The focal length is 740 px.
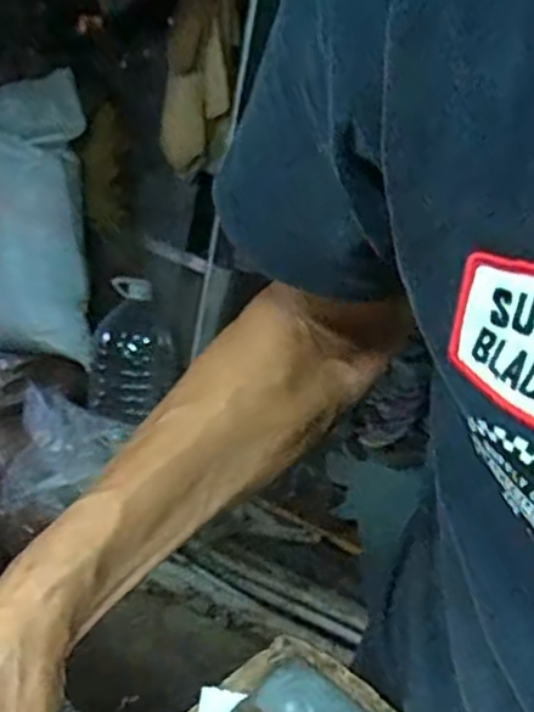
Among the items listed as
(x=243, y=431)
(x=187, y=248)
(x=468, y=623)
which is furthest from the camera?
(x=187, y=248)

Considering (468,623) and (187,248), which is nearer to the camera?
(468,623)

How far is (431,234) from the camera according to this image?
0.744 feet

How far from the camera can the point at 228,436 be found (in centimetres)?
37.5

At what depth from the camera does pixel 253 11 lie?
55.24 inches

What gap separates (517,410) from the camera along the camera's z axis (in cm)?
22.0

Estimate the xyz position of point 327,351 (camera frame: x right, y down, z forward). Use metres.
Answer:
(0.032, -0.001, 0.408)

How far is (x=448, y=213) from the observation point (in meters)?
0.220

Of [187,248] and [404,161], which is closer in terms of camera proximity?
[404,161]

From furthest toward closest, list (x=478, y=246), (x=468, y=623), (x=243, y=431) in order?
(x=243, y=431), (x=468, y=623), (x=478, y=246)

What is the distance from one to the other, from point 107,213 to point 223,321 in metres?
0.503

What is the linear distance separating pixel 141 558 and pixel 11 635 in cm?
7.5

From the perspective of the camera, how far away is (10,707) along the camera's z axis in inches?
10.95

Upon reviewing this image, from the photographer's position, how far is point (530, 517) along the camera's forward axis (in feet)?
0.781

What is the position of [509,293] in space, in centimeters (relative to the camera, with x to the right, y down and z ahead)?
(6.6, -1.6, 21.2)

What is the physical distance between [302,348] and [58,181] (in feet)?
5.071

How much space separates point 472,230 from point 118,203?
1.779 meters

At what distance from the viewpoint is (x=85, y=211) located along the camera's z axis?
1853mm

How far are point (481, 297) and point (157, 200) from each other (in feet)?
5.940

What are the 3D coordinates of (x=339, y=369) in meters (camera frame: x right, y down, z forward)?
(0.040, 0.009, 0.414)

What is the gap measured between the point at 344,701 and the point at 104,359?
1360mm

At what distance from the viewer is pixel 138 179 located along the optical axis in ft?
6.323
